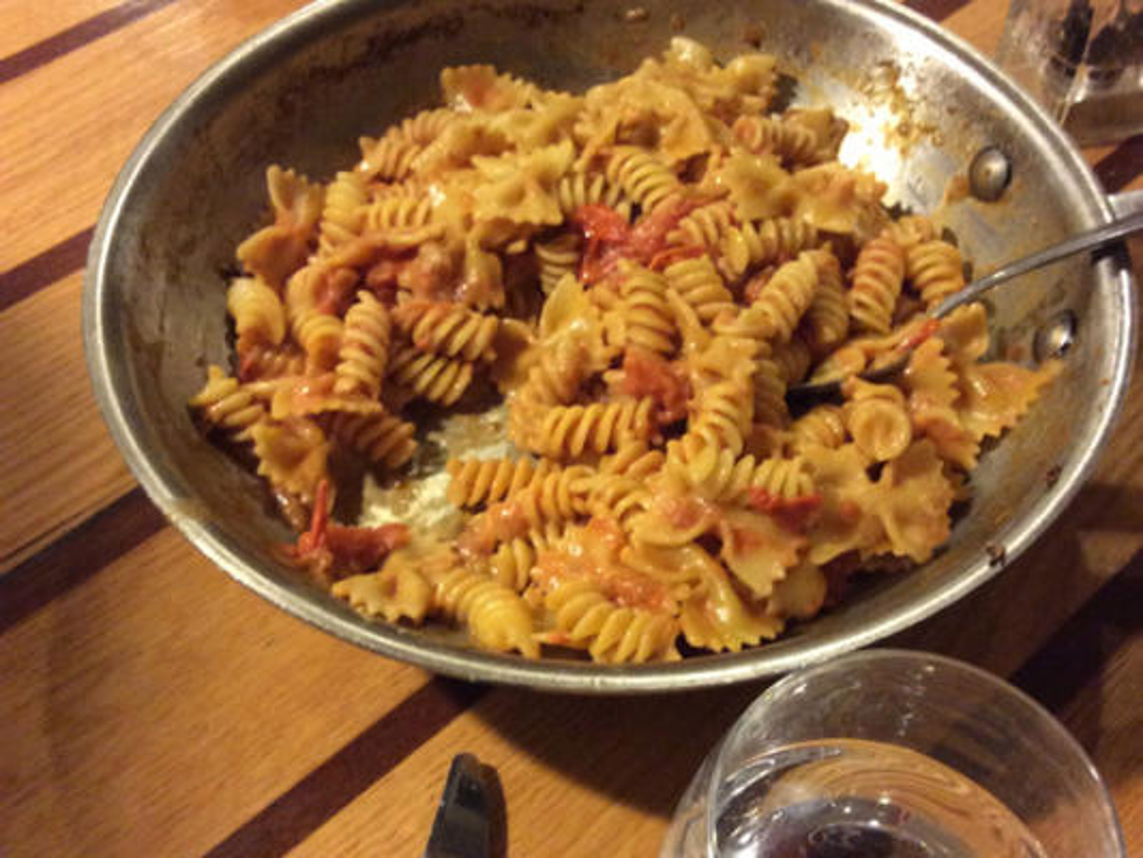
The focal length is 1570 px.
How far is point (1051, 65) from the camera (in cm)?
57.0
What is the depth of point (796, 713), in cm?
35.3
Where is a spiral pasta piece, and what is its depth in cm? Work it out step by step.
Location: (610, 627)
Edges: (545, 601), (678, 655)
Size in pixels = sqrt((678 - 545)**2 + (655 - 601)**2) = 144 px
Actual size ~ 3.7 cm
Depth = focal length * actual size / size in pixels = 1570 * 3.7 / 144 = 40.3 cm
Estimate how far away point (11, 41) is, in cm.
58.7
